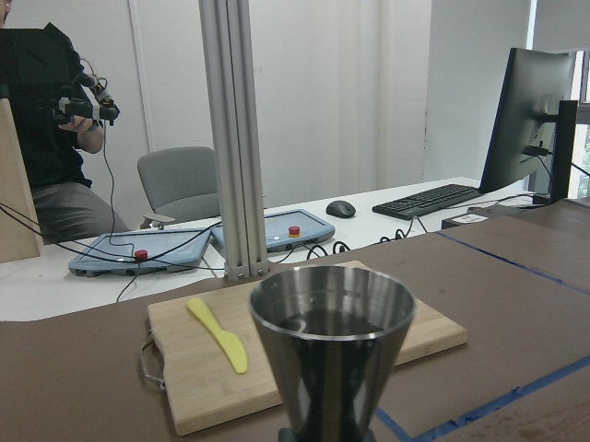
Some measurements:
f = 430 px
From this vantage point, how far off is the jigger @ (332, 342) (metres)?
0.107m
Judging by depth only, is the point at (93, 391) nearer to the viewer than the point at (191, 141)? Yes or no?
yes
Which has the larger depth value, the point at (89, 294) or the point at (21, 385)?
the point at (89, 294)
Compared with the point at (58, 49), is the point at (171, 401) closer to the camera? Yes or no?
yes
